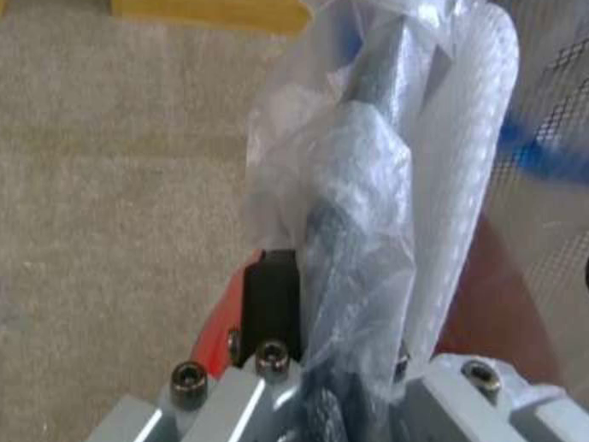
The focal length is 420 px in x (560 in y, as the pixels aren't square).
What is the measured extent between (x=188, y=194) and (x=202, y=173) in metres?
0.04

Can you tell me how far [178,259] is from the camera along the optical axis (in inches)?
21.11

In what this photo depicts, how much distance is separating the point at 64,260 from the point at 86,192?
86 mm

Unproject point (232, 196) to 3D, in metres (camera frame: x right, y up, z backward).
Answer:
(-0.092, 0.027, -0.615)

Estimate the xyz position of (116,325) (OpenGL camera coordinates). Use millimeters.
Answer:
(-207, -91, -467)

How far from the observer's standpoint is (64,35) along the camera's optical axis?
26.78 inches

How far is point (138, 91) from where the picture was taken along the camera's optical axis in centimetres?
66.6

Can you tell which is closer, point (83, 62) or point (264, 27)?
point (83, 62)

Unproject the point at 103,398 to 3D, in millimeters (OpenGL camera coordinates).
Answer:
(-204, -142, -424)

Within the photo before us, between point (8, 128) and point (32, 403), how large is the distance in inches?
12.31

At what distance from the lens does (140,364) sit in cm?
45.5

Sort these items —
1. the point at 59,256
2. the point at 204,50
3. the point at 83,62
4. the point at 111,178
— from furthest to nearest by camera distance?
the point at 204,50
the point at 83,62
the point at 111,178
the point at 59,256

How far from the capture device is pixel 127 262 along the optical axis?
513mm

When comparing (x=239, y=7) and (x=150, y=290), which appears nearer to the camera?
(x=150, y=290)

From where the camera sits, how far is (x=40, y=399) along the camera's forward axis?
1.326ft

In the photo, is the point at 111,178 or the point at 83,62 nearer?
the point at 111,178

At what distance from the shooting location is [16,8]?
0.68 m

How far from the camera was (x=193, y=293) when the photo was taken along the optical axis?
519mm

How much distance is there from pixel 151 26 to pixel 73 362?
49.7 cm

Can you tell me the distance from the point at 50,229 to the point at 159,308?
159 millimetres

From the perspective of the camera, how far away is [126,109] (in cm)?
63.9

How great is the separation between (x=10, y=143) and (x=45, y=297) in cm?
19.8

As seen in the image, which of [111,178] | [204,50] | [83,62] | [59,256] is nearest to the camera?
[59,256]
